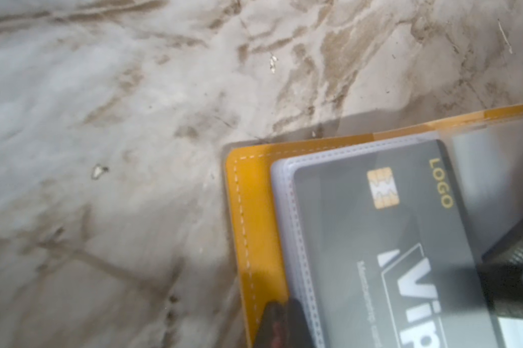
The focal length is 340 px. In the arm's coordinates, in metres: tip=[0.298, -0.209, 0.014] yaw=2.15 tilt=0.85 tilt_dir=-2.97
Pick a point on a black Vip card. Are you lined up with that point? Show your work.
Black Vip card: pixel (395, 257)
Spot straight below the gripper: (268, 322)
Gap right in the image ~ 0.031 m
Gap up in the image ~ 0.017 m
Image right, in the arm's axes = (cos(yaw), sin(yaw)) = (cos(2.15), sin(2.15)) = (-0.547, 0.837)
Image up, in the arm's axes = (-sin(yaw), cos(yaw)) = (-0.837, -0.547)
Move = gap right * image right + gap up * image up = 0.031 * (-0.547, 0.837) + 0.017 * (-0.837, -0.547) = (-0.031, 0.017) m
Goal = tip + move = (0.298, -0.209) + (-0.031, 0.017) = (0.267, -0.192) m
Distance to move = sqrt((-0.031)**2 + 0.017**2) = 0.035 m
Lined up (within 0.02 m)? 0.035 >= 0.02, so no
